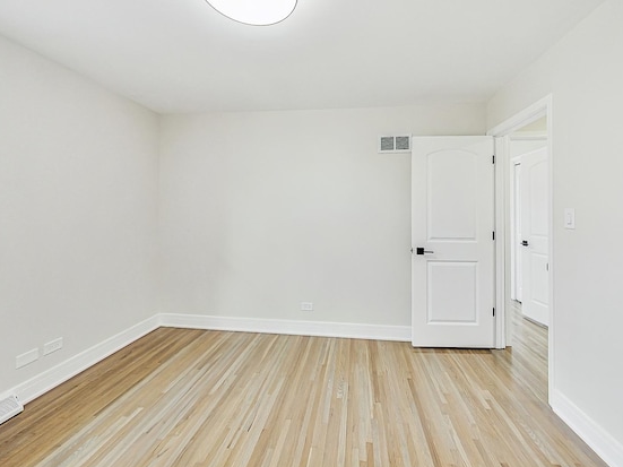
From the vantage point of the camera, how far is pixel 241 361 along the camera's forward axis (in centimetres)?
308

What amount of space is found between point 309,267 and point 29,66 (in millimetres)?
2893

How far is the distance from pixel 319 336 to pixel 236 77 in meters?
2.68

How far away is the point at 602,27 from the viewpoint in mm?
1929

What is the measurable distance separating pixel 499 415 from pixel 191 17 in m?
3.11

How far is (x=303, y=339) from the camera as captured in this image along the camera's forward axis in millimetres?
3656

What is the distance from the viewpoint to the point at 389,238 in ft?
12.1

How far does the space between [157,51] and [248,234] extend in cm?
201

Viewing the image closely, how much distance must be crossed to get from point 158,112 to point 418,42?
2.90 m

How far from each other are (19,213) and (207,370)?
1811 mm

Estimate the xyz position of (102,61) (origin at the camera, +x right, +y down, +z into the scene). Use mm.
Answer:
(-1585, -1300, 2538)

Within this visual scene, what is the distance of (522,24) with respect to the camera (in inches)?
83.6

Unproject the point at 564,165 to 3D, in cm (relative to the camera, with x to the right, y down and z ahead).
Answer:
(160, -43, 226)

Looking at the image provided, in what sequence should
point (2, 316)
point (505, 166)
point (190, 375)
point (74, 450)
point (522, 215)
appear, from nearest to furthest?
point (74, 450), point (2, 316), point (190, 375), point (505, 166), point (522, 215)

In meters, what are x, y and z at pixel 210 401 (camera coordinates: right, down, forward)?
(-0.70, 1.17, 2.37)

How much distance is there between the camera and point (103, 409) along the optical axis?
2.24 meters

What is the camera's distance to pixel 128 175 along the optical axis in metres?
3.41

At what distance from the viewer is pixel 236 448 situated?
6.23 ft

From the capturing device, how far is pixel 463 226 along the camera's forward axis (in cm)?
344

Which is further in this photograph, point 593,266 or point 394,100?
point 394,100

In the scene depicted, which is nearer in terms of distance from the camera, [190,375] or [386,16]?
[386,16]

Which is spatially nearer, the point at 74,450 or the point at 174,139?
the point at 74,450

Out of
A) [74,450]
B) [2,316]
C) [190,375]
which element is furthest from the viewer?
[190,375]
